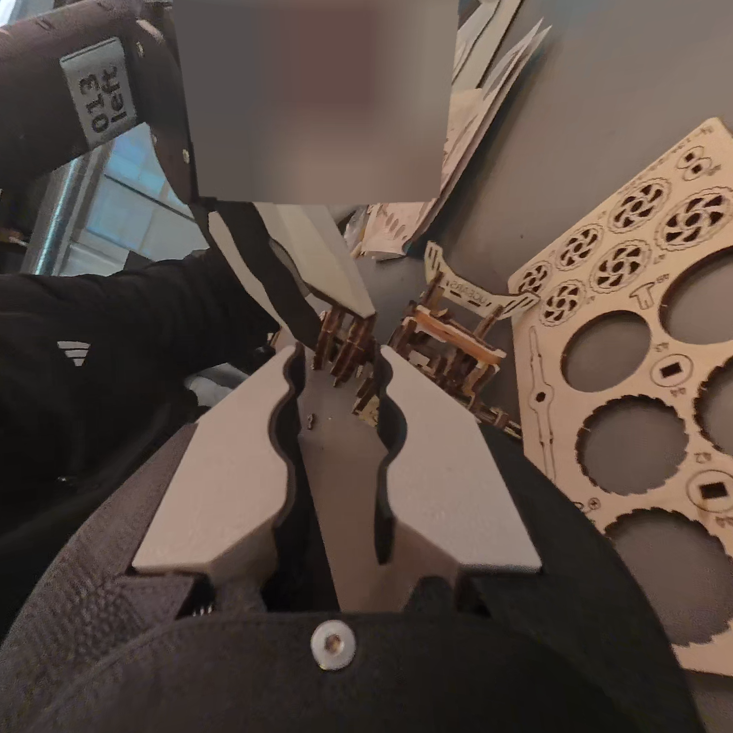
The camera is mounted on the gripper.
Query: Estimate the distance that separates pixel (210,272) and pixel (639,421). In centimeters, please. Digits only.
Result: 39.3
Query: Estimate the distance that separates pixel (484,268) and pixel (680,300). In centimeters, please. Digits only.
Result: 12.2
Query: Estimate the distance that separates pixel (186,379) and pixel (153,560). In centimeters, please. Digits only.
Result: 37.3
